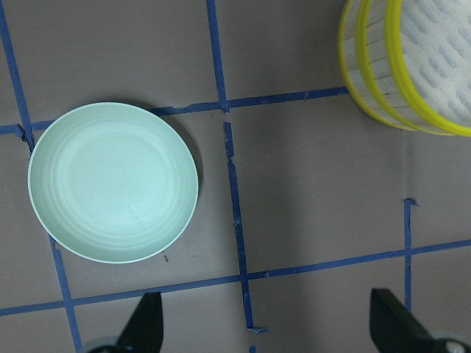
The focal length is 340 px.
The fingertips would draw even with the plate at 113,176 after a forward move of 28.1 cm.
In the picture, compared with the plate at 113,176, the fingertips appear lower.
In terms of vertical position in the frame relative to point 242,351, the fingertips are further up.
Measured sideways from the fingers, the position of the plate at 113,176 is 17.1 cm left.
